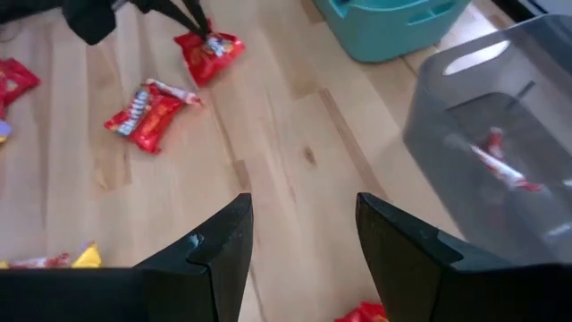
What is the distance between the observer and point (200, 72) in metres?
0.322

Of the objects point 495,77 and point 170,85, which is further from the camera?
point 170,85

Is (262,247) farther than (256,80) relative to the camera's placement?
No

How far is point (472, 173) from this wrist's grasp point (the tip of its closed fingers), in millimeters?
141

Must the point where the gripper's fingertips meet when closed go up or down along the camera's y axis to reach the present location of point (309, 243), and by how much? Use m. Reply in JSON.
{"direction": "down", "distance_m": 0.051}

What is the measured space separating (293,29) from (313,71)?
7.2 centimetres

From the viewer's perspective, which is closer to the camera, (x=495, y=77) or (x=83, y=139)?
(x=495, y=77)

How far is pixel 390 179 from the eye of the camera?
0.261m

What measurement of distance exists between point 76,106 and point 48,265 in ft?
0.590

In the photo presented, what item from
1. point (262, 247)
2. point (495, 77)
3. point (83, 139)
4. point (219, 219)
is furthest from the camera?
point (83, 139)

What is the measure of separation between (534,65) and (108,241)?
1.339ft

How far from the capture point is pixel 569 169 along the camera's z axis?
0.804 ft

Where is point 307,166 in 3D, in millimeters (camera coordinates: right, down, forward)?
(21, 6, 274)

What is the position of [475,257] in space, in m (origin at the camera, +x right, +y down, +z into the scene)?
(0.042, 0.021, 0.063)

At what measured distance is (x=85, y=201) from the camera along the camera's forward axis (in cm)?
28.1

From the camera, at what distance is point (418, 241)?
0.070 meters

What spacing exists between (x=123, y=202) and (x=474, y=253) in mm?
289

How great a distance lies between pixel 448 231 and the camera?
23.6 centimetres

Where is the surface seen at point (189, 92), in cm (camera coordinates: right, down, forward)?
(-10.3, -7.3, 31.5)

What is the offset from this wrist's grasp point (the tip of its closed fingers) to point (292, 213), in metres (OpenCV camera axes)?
(-0.003, 0.028, 0.147)

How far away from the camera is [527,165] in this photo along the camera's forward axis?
9.86 inches

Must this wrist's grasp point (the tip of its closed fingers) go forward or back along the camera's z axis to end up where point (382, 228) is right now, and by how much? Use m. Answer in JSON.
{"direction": "back", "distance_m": 0.024}

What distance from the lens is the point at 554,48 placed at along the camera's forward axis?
23.2cm

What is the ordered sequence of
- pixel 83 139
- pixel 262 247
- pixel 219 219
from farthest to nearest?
pixel 83 139, pixel 262 247, pixel 219 219

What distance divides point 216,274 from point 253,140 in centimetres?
23.6

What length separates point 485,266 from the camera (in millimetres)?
58

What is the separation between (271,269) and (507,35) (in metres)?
0.263
